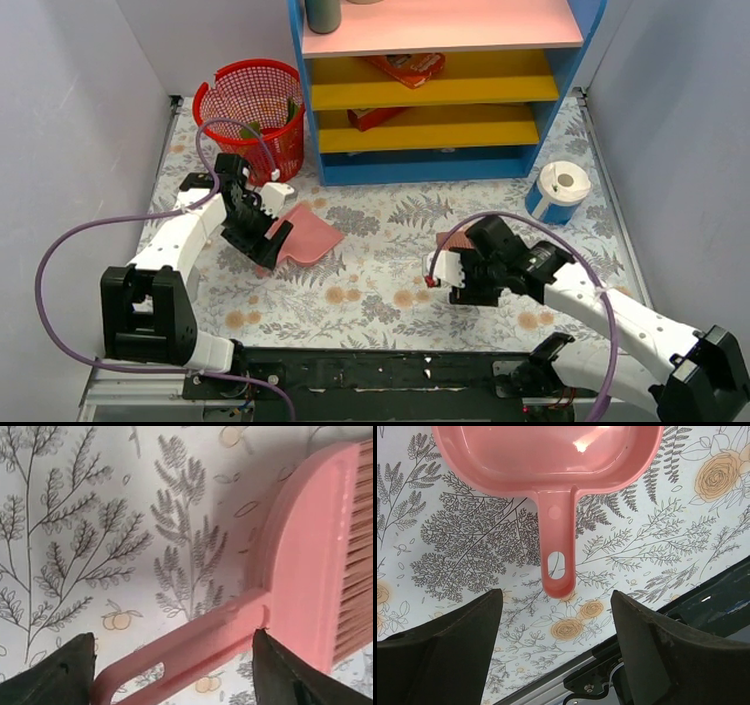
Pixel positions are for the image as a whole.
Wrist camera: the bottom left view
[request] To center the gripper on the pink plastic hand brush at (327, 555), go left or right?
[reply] Right
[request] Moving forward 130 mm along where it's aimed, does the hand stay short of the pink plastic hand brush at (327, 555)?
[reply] No
